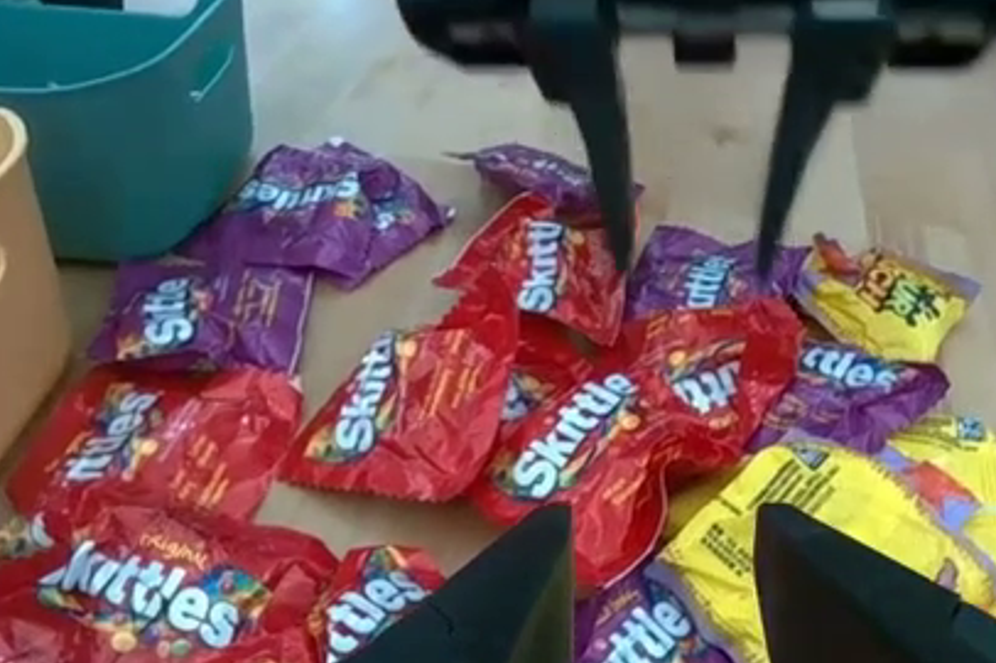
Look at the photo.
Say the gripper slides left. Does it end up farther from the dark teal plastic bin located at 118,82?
nope
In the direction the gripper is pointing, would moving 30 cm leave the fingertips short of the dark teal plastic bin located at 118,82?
nope
